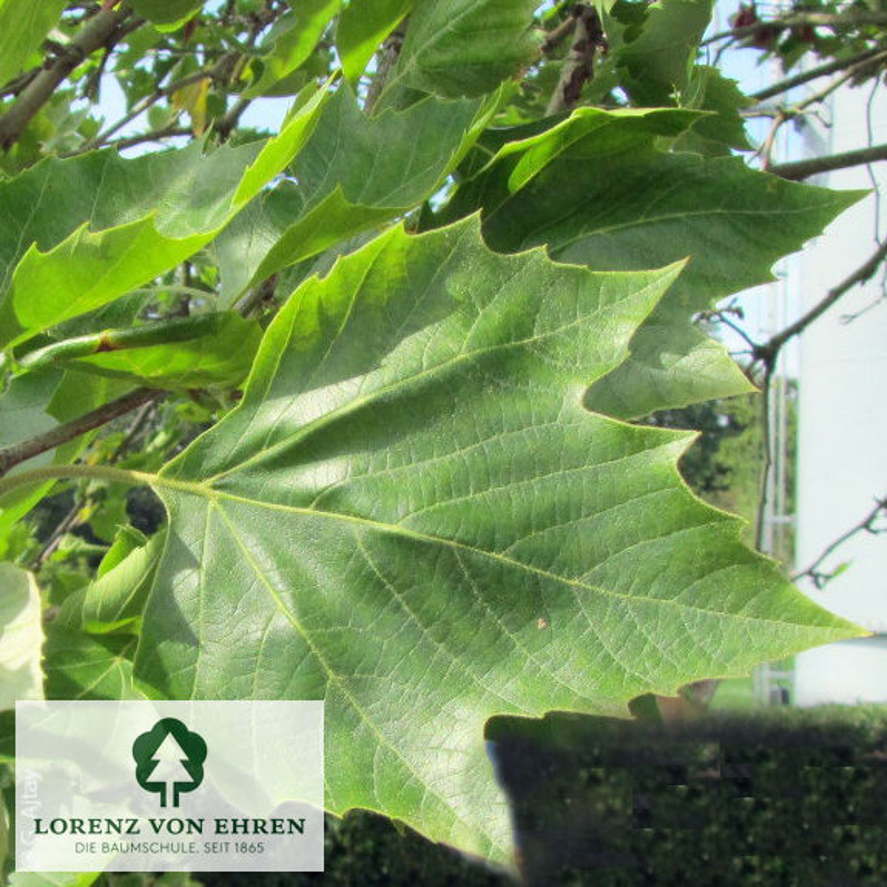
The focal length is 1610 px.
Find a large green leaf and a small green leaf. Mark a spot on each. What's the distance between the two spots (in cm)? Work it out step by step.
Large green leaf: at (451, 529), depth: about 39.1 cm
Small green leaf: at (644, 229), depth: about 43.7 cm
Offset across the image: about 9.5 cm
Depth offset = 43.7 - 39.1 = 4.6 cm
Distance = sqrt(offset across the image^2 + depth offset^2) = sqrt(9.5^2 + 4.6^2) = 10.6 cm
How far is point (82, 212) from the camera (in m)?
0.43
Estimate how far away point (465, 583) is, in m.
0.39
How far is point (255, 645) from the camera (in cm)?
39.4
